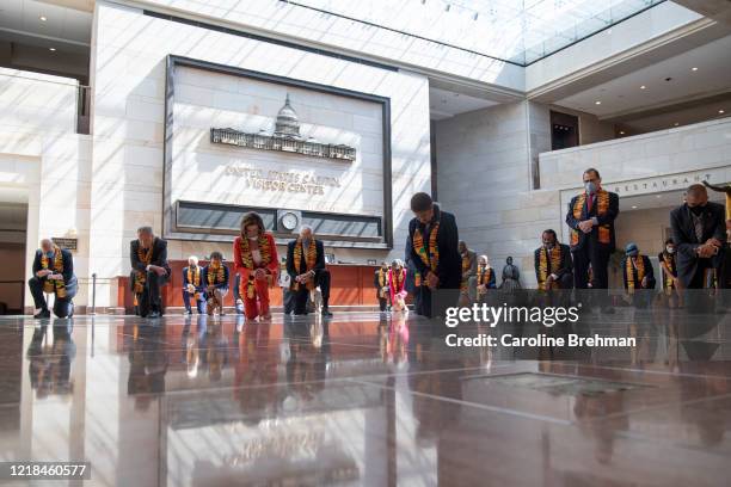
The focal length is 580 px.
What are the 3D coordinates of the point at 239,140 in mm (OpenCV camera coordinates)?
(-3749, -3074, 17359)

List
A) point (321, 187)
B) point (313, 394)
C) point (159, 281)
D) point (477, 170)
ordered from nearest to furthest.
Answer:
point (313, 394), point (159, 281), point (321, 187), point (477, 170)

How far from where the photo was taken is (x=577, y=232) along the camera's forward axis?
6.70 metres

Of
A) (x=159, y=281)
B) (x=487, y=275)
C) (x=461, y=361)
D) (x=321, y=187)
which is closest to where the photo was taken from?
(x=461, y=361)

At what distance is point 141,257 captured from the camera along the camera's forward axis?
9055 mm

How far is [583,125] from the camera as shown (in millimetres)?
24859

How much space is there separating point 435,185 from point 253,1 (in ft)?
37.4

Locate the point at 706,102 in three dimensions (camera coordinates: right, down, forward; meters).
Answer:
(13.64, -5.66, 23.34)

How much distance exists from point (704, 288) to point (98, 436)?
630 cm

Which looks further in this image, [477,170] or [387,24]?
[477,170]

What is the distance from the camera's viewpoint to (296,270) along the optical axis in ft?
29.3

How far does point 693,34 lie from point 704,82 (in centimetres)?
483

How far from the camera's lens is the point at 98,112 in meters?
15.7

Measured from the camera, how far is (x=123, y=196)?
621 inches

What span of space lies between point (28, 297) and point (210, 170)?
5806 mm

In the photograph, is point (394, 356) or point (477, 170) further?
point (477, 170)

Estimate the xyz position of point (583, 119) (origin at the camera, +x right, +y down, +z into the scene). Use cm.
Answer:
(930, -528, 2491)

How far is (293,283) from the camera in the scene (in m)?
8.90

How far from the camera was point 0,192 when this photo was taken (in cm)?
1666

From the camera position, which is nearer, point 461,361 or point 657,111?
point 461,361

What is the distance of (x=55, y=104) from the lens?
15445 mm

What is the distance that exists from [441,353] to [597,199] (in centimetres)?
457

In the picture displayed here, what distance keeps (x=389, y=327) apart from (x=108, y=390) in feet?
13.5
